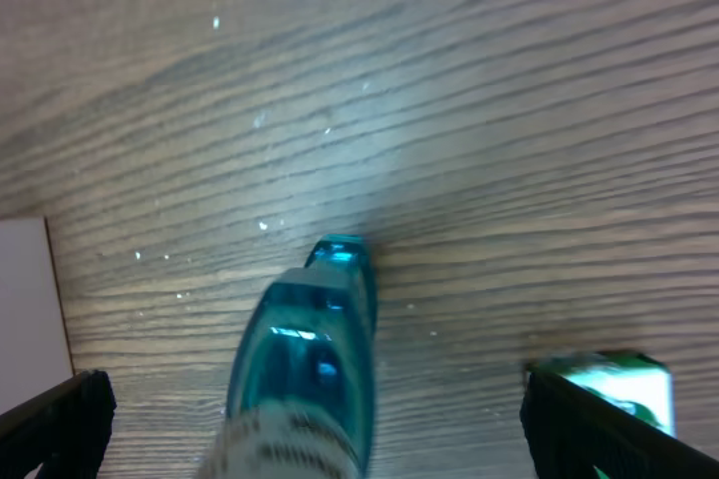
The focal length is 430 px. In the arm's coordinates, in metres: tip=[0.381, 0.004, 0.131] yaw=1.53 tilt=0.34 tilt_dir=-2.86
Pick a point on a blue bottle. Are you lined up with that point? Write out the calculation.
Blue bottle: pixel (302, 366)
Spot straight below the gripper: (316, 374)
Error right in the picture ≈ -0.003 m
Error up in the picture ≈ 0.002 m
Picture right, in the arm's axes = (cos(yaw), sin(yaw)) = (cos(1.53), sin(1.53)) = (0.041, 0.999)
Picture up, in the arm's axes = (-sin(yaw), cos(yaw)) = (-0.999, 0.041)
Move = error right × picture right + error up × picture up = -0.003 × (0.041, 0.999) + 0.002 × (-0.999, 0.041) = (-0.002, -0.003) m
Target = tip + move = (0.381, 0.004) + (-0.002, -0.003) = (0.379, 0.001) m
Length of the move = √((-0.002)² + (-0.003)²) = 0.004 m
Lined up (within 0.02 m)? 0.004 < 0.02, so yes
